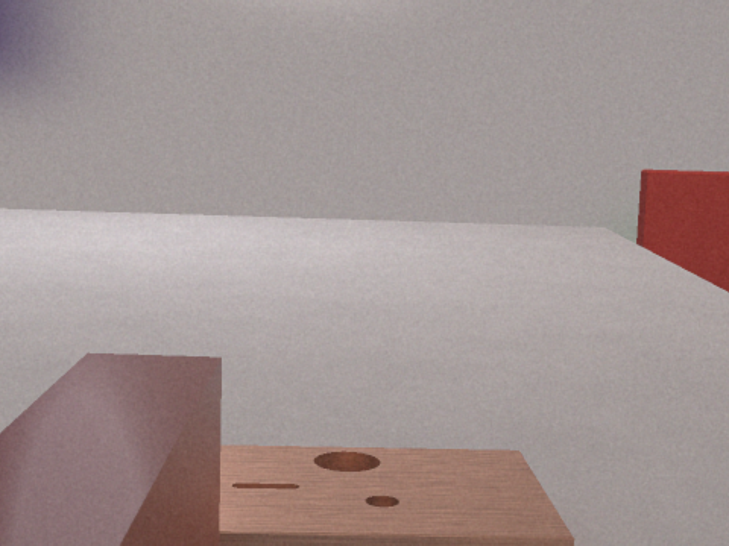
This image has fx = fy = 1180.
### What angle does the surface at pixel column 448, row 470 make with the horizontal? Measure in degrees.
0

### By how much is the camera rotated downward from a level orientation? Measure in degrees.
8

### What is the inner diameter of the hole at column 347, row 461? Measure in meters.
0.02

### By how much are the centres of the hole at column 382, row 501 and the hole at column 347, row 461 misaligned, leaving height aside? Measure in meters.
0.04

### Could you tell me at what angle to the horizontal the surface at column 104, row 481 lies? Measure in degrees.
0

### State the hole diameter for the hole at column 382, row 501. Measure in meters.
0.01

